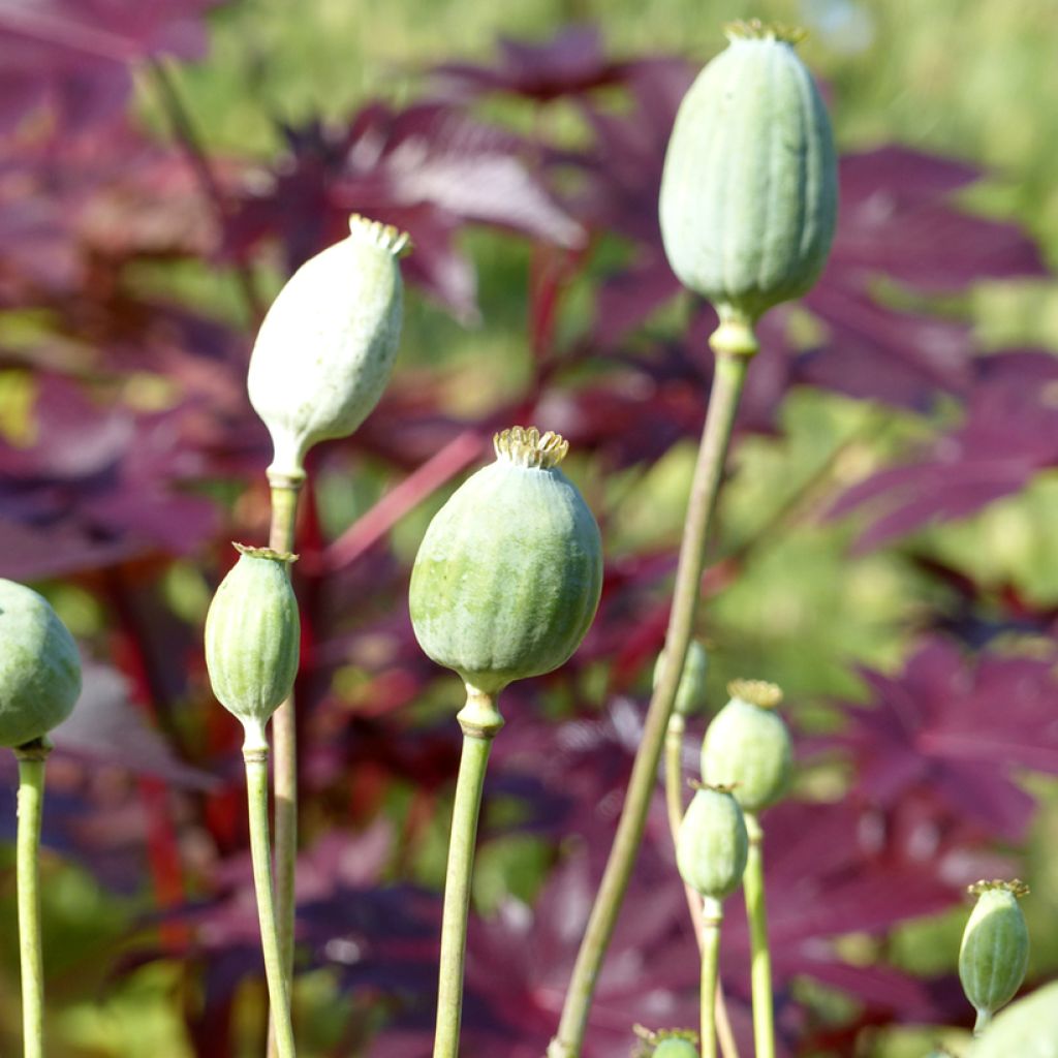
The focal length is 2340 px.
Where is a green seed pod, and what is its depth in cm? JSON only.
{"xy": [749, 177], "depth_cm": 46.0}
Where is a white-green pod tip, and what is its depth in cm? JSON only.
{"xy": [328, 344], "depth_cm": 47.1}
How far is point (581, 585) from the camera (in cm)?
42.7
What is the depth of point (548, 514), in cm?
42.2
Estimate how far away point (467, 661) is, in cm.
42.9
